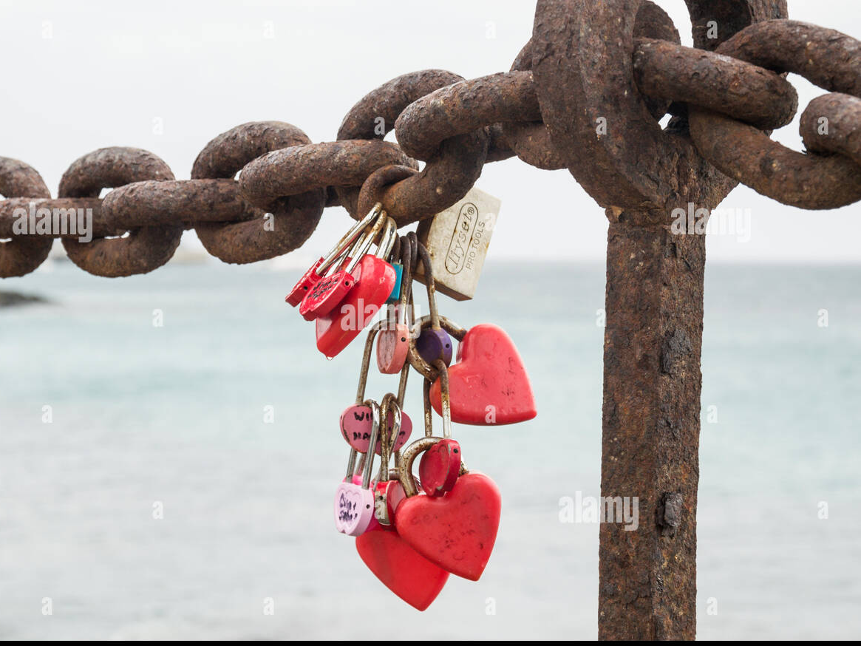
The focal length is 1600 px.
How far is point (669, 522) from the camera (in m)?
0.858
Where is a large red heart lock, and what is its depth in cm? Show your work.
Position in the image: (450, 519)
Edge pixels: (402, 456), (486, 565)
Apparent span = √((486 − 402)² + (565 − 456)²) = 138 px
Physical span ≈ 7.6 cm
Distance = focal length × physical span ÷ apparent span = 1600 × 7.6 ÷ 138 = 88.1 cm
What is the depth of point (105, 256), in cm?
108.6
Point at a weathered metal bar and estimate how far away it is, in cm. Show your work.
Position in the image: (649, 428)
Edge pixels: (647, 638), (655, 211)
Apparent span = √((655 − 647)² + (638 − 211)²) = 427 px
Physical span ≈ 23.0 cm
Distance = focal length × physical span ÷ apparent span = 1600 × 23.0 ÷ 427 = 86.2 cm
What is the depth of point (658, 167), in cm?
80.9
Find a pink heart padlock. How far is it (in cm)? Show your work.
Position in the image: (358, 488)
Edge pixels: (348, 534), (375, 402)
Apparent span = √((375 − 348)² + (534 − 402)²) = 135 px
Physical span ≈ 7.5 cm
Distance = focal length × physical span ÷ apparent span = 1600 × 7.5 ÷ 135 = 88.9 cm
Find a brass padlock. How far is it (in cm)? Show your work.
Position in the image: (460, 243)
Edge pixels: (442, 293), (479, 189)
Apparent span = √((479 − 442)² + (293 − 189)²) = 110 px
Physical span ≈ 6.5 cm
Distance = focal length × physical span ÷ apparent span = 1600 × 6.5 ÷ 110 = 94.5 cm
